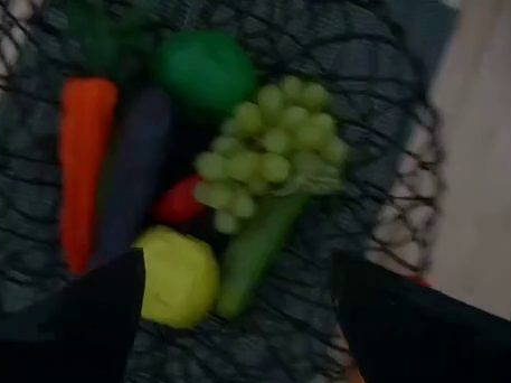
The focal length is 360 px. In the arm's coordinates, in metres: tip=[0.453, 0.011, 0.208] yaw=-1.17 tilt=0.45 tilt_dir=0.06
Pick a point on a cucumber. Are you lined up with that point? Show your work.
Cucumber: pixel (254, 249)
Going straight down, the gripper lands at: (191, 248)
Offset right in the picture ~ 0.050 m
Offset up in the picture ~ -0.002 m
Picture right, in the arm's axes = (cos(yaw), sin(yaw)) = (cos(-1.17), sin(-1.17)) = (0.390, -0.921)
Picture up, in the arm's axes = (-sin(yaw), cos(yaw)) = (0.921, 0.390)
Move = offset right * picture right + offset up * picture up = 0.050 * (0.390, -0.921) + (-0.002) * (0.921, 0.390) = (0.018, -0.047) m
New position = tip + move = (0.453, 0.011) + (0.018, -0.047) = (0.471, -0.036) m
Length of the move = sqrt(0.018**2 + (-0.047)**2) = 0.050 m
Lined up (within 0.02 m)? 0.050 >= 0.02, so no
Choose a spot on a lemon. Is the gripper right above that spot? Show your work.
Lemon: pixel (178, 274)
Going straight down, the gripper lands at: (191, 248)
Offset right in the picture ~ -0.010 m
Offset up in the picture ~ -0.018 m
Picture right, in the arm's axes = (cos(yaw), sin(yaw)) = (cos(-1.17), sin(-1.17)) = (0.390, -0.921)
Picture up, in the arm's axes = (-sin(yaw), cos(yaw)) = (0.921, 0.390)
Move = offset right * picture right + offset up * picture up = -0.010 * (0.390, -0.921) + (-0.018) * (0.921, 0.390) = (-0.020, 0.002) m
New position = tip + move = (0.453, 0.011) + (-0.020, 0.002) = (0.433, 0.013) m
Length of the move = sqrt((-0.020)**2 + 0.002**2) = 0.02010 m
Lined up (within 0.02 m)? 0.02010 >= 0.02, so no
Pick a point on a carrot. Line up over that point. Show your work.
Carrot: pixel (85, 157)
Going straight down, the gripper lands at: (191, 248)
Offset right in the picture ~ -0.072 m
Offset up in the picture ~ 0.062 m
Picture right, in the arm's axes = (cos(yaw), sin(yaw)) = (cos(-1.17), sin(-1.17)) = (0.390, -0.921)
Picture up, in the arm's axes = (-sin(yaw), cos(yaw)) = (0.921, 0.390)
Move = offset right * picture right + offset up * picture up = -0.072 * (0.390, -0.921) + 0.062 * (0.921, 0.390) = (0.029, 0.090) m
New position = tip + move = (0.453, 0.011) + (0.029, 0.090) = (0.482, 0.101) m
Length of the move = sqrt(0.029**2 + 0.090**2) = 0.095 m
Lined up already (within 0.02 m)? 0.095 >= 0.02, so no
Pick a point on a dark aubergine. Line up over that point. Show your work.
Dark aubergine: pixel (133, 168)
Going straight down, the gripper lands at: (191, 248)
Offset right in the picture ~ -0.039 m
Offset up in the picture ~ 0.054 m
Picture right, in the arm's axes = (cos(yaw), sin(yaw)) = (cos(-1.17), sin(-1.17)) = (0.390, -0.921)
Picture up, in the arm's axes = (-sin(yaw), cos(yaw)) = (0.921, 0.390)
Move = offset right * picture right + offset up * picture up = -0.039 * (0.390, -0.921) + 0.054 * (0.921, 0.390) = (0.035, 0.057) m
New position = tip + move = (0.453, 0.011) + (0.035, 0.057) = (0.488, 0.068) m
Length of the move = sqrt(0.035**2 + 0.057**2) = 0.067 m
Lined up already (within 0.02 m)? 0.067 >= 0.02, so no
